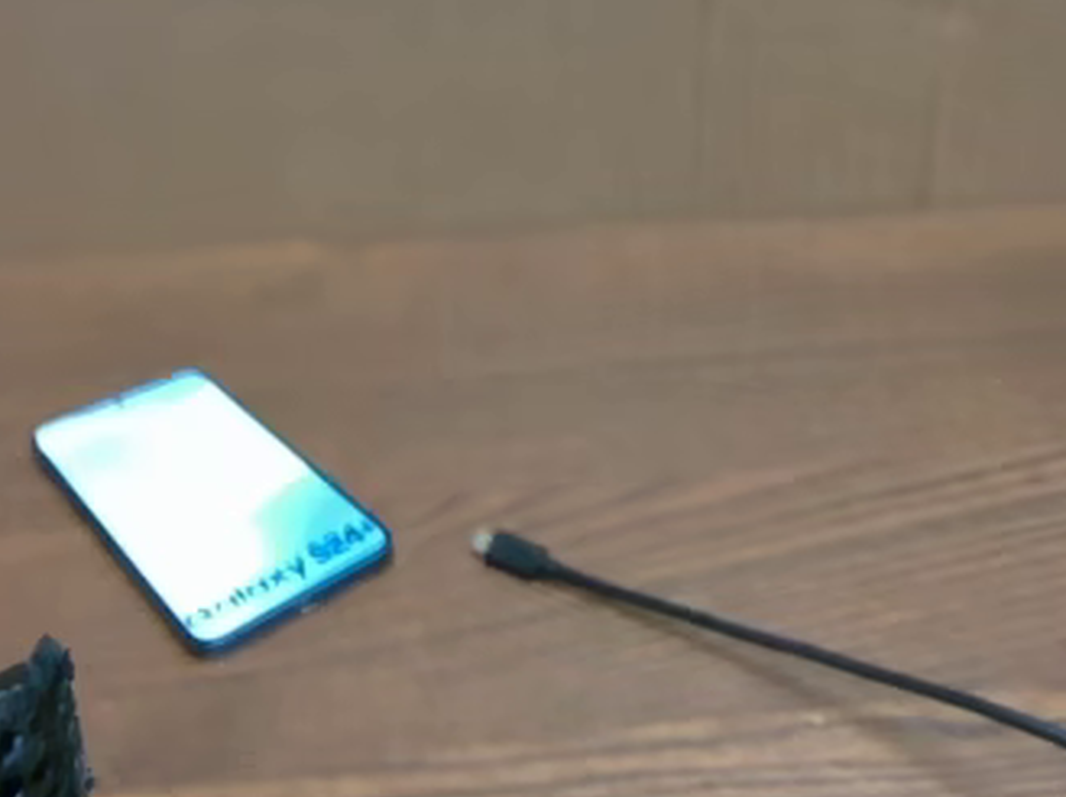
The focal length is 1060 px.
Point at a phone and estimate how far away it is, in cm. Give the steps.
Position in the image: (238, 536)
Endpoints: (123, 565), (281, 440)
Span in the image = √((281 - 123)² + (565 - 440)²) = 201 px
True span ≈ 7.5 cm
Distance from the camera = focal length × true span / span in the image = 1060 × 7.5 / 201 = 39.6 cm
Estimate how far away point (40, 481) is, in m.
0.411
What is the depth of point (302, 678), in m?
0.325
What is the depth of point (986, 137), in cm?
64.8
